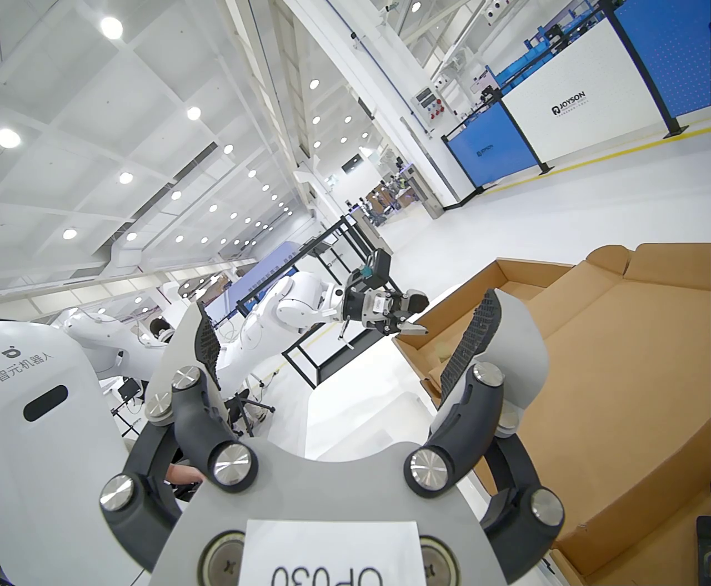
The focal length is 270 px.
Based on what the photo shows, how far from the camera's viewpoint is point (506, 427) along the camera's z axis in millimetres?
76

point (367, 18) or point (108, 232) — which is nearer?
point (367, 18)

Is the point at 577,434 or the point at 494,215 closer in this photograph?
the point at 577,434

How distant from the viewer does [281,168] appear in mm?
5764

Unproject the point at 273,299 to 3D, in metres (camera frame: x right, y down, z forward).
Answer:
(-0.123, 0.003, 0.516)

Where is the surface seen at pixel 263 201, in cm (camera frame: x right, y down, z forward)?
(-165.0, -217.7, 590.0)

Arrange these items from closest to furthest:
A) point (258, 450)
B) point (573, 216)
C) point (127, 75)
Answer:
point (258, 450)
point (573, 216)
point (127, 75)

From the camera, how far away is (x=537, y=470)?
0.246 meters

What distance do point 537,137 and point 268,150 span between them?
4.745 meters

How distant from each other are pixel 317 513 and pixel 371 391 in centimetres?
65.8

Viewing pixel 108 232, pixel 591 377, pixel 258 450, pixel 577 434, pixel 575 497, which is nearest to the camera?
pixel 258 450

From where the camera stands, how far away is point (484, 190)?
14.160 ft

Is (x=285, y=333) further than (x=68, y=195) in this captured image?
No

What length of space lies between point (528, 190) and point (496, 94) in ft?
3.820

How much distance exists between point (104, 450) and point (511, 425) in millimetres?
524

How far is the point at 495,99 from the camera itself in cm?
277.0

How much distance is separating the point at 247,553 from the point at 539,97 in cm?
363.4

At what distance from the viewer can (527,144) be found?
2.817m

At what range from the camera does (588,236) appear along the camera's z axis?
1.631 m

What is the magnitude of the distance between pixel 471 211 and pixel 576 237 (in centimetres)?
243.2

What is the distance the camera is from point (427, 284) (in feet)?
9.505

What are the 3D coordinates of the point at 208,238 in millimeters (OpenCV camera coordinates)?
(-2839, -1331, 5847)

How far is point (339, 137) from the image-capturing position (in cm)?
554.8
